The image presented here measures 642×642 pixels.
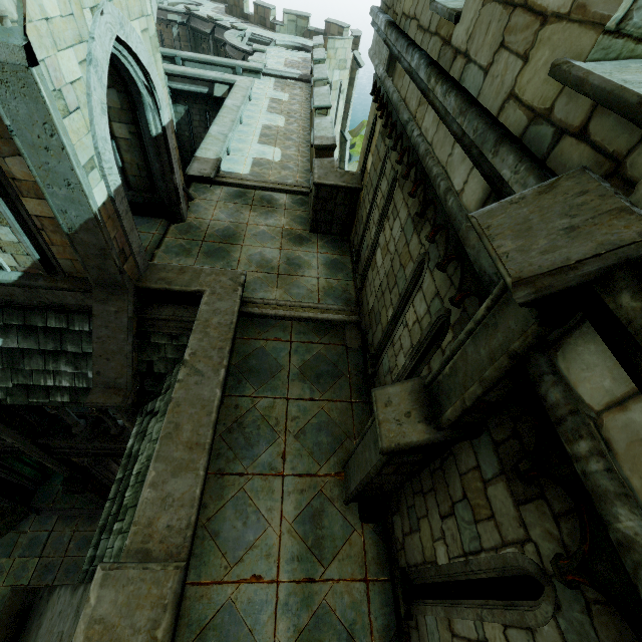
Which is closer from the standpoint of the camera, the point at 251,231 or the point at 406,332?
the point at 406,332

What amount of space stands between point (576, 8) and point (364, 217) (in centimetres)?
589

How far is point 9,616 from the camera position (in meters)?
4.24

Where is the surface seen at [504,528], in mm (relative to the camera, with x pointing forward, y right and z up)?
(2369, 1351, -1529)

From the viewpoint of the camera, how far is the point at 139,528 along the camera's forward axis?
381cm

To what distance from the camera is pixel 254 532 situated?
14.8 feet

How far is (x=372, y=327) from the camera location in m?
6.21

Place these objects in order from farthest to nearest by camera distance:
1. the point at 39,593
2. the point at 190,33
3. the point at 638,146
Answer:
the point at 190,33 → the point at 39,593 → the point at 638,146

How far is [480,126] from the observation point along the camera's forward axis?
7.89ft

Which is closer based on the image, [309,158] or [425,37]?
[425,37]

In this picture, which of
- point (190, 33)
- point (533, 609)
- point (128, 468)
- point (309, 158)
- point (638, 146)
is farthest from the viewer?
point (190, 33)

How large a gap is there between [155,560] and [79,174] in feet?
16.5

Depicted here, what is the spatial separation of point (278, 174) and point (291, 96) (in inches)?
366

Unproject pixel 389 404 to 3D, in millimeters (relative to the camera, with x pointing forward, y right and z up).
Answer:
(3199, 685, -835)

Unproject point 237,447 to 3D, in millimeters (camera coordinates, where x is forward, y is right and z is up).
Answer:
(5191, -1355, -2052)

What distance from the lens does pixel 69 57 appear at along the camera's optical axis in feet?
13.3

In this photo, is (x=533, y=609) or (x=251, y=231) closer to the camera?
(x=533, y=609)

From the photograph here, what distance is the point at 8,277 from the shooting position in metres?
5.91

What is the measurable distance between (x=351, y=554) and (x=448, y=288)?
152 inches

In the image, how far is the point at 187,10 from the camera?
2758cm

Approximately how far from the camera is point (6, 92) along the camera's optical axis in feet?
12.1

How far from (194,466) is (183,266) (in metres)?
4.14

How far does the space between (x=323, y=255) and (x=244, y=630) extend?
733 cm
